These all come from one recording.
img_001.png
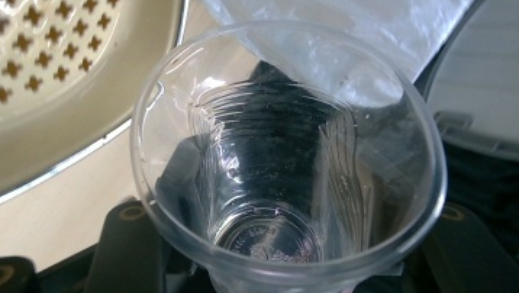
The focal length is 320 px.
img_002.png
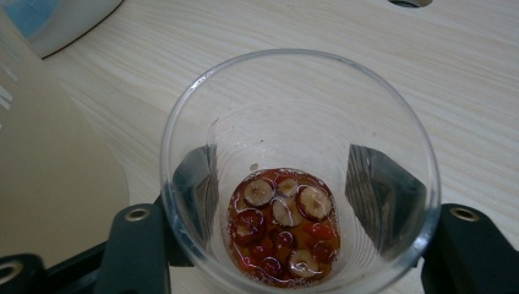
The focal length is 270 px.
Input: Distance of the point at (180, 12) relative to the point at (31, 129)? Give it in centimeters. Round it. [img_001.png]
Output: Approx. 9 cm
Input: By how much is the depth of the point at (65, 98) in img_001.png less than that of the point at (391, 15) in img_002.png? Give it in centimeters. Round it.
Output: 12 cm
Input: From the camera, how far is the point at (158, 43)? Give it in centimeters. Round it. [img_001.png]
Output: Approx. 16 cm
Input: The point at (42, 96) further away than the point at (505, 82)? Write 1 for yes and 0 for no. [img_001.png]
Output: 0
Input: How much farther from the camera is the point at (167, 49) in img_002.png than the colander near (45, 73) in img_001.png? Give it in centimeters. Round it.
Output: 11 cm
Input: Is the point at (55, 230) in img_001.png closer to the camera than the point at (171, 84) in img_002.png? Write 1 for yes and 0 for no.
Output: 0
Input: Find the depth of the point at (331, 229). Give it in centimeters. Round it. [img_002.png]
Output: Approx. 11 cm
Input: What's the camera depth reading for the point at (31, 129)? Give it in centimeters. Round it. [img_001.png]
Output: Approx. 13 cm
